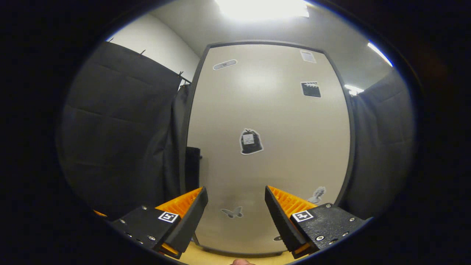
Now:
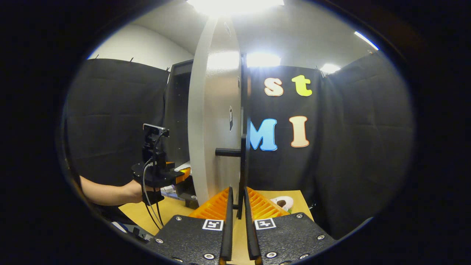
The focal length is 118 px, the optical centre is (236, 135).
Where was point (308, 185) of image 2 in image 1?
hidden
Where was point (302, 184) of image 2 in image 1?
hidden
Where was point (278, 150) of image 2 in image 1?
hidden
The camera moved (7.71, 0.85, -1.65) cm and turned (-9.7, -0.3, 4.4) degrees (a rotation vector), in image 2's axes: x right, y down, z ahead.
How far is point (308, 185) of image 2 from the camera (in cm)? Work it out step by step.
Match in image 1: hidden, so can't triangulate
Depth by eye ≈ 84.6 cm
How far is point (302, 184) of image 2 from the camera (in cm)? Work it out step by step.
Match in image 1: hidden, so can't triangulate
Depth by eye ≈ 85.8 cm
